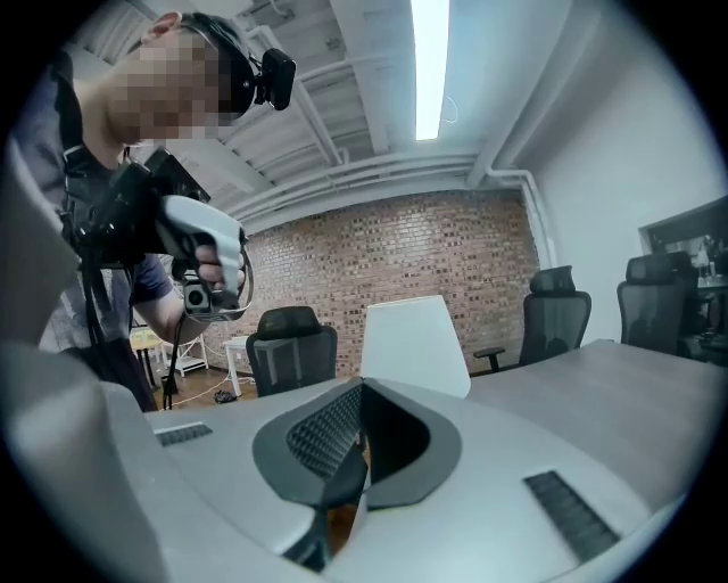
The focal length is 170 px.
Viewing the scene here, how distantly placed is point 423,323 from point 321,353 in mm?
793

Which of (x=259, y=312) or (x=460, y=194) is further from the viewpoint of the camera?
(x=259, y=312)

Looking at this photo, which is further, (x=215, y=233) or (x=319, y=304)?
(x=319, y=304)

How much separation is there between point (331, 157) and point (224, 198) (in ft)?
6.29

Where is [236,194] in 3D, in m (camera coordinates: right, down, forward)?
(-1.924, -1.464, 2.081)

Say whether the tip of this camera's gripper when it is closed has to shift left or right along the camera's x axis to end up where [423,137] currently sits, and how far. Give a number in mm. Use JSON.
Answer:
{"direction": "right", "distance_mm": 504}

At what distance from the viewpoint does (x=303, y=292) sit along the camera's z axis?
2186 millimetres

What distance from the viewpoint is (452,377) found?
234 mm

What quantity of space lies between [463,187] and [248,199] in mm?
2744

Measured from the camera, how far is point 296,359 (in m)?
0.88

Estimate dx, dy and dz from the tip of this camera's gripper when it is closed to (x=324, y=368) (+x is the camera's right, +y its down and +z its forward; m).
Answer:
(-0.197, 0.379, 0.781)

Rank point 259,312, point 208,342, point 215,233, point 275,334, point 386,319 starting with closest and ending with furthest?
1. point 215,233
2. point 386,319
3. point 275,334
4. point 259,312
5. point 208,342

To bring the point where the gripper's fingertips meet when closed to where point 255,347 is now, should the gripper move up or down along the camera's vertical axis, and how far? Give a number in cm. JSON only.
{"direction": "down", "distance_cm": 25.8}

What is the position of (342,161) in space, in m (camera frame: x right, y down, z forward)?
(-0.208, -1.417, 1.629)

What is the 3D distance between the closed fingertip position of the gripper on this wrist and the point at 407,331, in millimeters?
167

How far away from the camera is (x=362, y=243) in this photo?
2.05m

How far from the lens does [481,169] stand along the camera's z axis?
56.13 inches

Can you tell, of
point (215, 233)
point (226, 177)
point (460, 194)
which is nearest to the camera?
point (215, 233)

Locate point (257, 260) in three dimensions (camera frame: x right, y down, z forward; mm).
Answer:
(-1582, -450, 2360)

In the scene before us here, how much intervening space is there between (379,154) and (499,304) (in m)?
2.17

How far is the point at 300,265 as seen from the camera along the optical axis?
2206 mm

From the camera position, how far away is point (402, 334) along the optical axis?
25.6 centimetres

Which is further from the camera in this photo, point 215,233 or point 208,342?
point 208,342

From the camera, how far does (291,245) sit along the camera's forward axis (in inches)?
88.44

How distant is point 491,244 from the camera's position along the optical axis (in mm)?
1730

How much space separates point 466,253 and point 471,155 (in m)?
1.12

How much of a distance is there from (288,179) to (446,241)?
2278 mm
